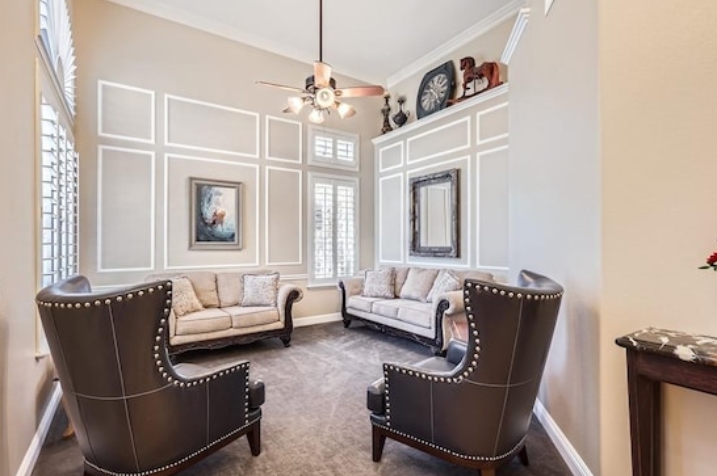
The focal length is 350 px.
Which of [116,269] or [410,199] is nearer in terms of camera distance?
[116,269]

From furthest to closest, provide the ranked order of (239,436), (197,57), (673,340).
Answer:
(197,57), (239,436), (673,340)

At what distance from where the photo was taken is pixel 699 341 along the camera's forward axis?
144cm

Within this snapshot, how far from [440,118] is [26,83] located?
4.55 metres

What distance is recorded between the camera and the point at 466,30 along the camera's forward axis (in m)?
4.99

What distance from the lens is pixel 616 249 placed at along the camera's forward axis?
1745 millimetres

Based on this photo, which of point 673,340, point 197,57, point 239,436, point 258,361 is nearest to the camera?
point 673,340

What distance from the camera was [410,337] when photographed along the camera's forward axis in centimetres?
449

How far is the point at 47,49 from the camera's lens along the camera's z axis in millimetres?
2539

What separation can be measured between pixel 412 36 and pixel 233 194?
3495 millimetres

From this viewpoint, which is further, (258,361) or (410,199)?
(410,199)

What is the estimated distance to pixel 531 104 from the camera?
9.38 feet

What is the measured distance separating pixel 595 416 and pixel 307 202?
15.4 ft

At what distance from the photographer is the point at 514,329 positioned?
5.41 ft

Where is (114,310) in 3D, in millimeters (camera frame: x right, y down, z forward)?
(-1050, 311, 1492)

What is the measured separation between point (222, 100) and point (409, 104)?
3.07 m

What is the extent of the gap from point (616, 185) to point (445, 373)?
4.17ft

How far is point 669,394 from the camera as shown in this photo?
1579 mm

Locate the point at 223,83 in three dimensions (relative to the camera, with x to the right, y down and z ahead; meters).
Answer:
(-1.95, -2.24, 5.08)

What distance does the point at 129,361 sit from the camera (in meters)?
1.56

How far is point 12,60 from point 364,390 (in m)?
3.38

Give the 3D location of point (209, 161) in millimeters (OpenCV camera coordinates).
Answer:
(-2117, -1077, 4954)
